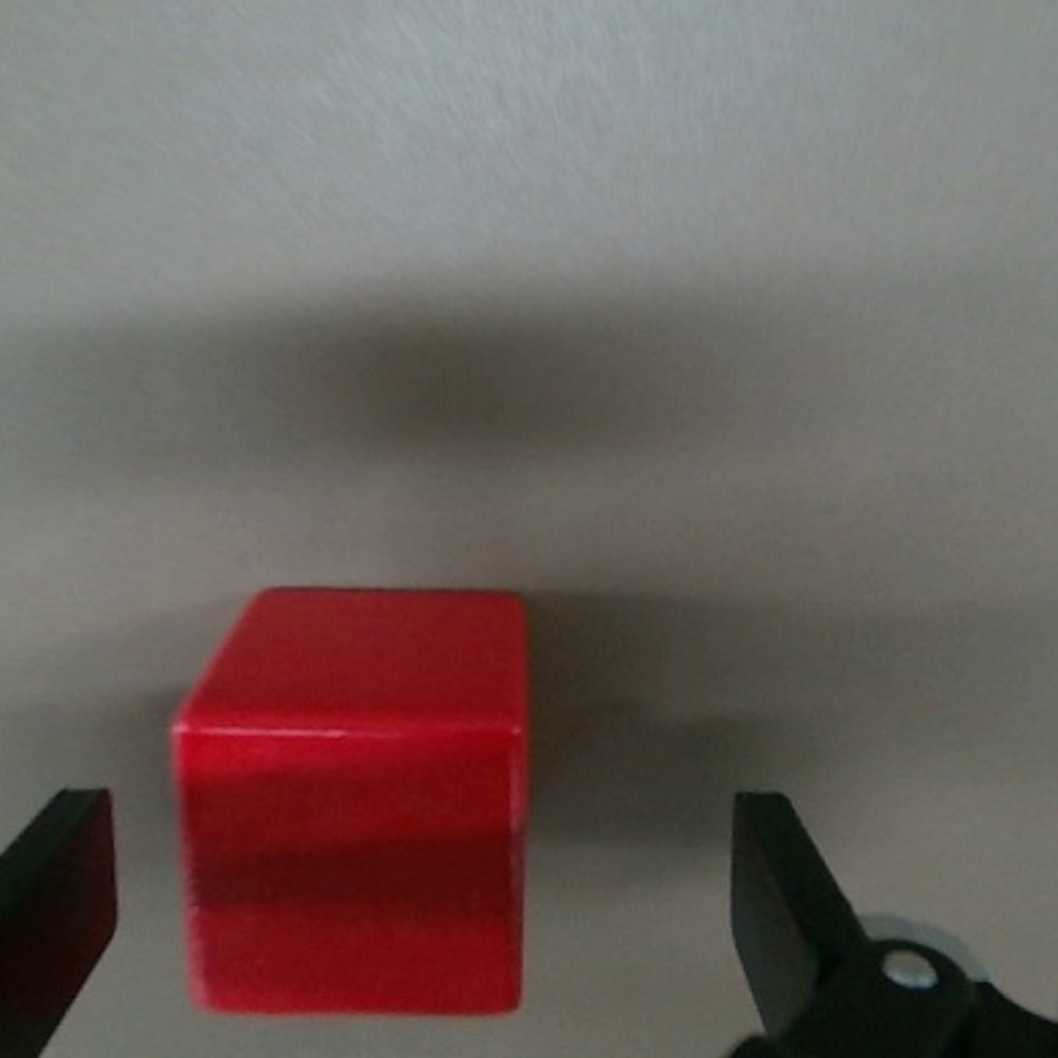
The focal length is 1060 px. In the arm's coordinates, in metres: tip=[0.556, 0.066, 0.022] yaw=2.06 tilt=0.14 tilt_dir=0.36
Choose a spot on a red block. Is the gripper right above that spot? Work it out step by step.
Red block: at (351, 834)
Going straight down, the gripper lands at: (425, 816)
Gap right in the picture ~ -0.009 m
Gap up in the picture ~ 0.008 m
Picture right, in the arm's axes = (cos(yaw), sin(yaw)) = (cos(2.06), sin(2.06)) = (-0.470, 0.883)
Picture up, in the arm's axes = (-sin(yaw), cos(yaw)) = (-0.883, -0.470)
Move = gap right * picture right + gap up * picture up = -0.009 * (-0.470, 0.883) + 0.008 * (-0.883, -0.470) = (-0.003, -0.012) m
Goal = tip + move = (0.556, 0.066) + (-0.003, -0.012) = (0.553, 0.054) m
Distance to move = sqrt((-0.003)**2 + (-0.012)**2) = 0.012 m
Lined up (within 0.02 m)? 0.012 < 0.02, so yes
